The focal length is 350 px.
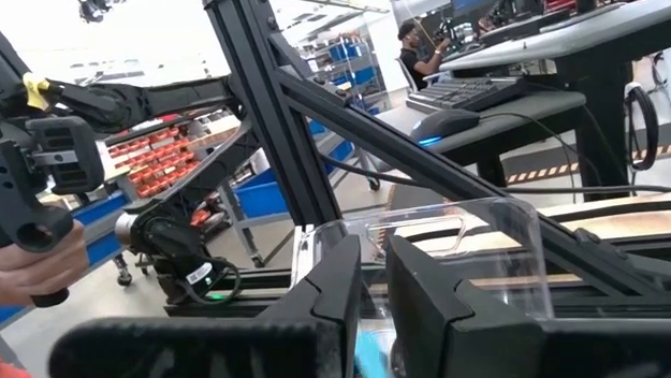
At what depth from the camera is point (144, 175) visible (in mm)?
3112

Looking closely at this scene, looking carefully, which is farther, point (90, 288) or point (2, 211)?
point (90, 288)

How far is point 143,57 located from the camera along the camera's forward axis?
4450mm

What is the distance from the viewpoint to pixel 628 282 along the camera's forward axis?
0.229 m

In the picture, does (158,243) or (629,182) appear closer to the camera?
(158,243)

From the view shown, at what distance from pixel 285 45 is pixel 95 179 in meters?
0.200

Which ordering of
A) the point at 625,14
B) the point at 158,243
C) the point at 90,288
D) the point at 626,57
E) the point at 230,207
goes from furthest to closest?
1. the point at 90,288
2. the point at 230,207
3. the point at 625,14
4. the point at 626,57
5. the point at 158,243

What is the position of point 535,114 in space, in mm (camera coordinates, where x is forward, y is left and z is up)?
(556, -323, 121)

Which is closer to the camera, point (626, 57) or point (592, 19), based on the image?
point (626, 57)

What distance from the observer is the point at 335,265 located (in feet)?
0.267

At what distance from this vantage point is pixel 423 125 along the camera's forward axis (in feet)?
1.962

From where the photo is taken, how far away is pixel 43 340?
2456 mm

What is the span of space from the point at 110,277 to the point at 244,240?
5.974ft

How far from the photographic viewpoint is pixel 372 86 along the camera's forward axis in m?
4.712

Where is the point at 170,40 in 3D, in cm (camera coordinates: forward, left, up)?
(453.1, 215.8, 194.0)

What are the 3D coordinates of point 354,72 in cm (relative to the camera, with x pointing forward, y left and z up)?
(466.7, -26.0, 156.2)

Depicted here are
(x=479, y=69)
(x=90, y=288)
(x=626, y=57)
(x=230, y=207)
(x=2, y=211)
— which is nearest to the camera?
(x=2, y=211)

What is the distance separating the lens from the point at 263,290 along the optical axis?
0.445 meters

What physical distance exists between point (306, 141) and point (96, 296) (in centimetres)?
349.9

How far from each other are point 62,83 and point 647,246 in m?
0.558

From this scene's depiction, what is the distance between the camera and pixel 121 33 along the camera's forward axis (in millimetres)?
4282

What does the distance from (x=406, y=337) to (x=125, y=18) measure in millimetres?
5333

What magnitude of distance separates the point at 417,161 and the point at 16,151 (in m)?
0.314
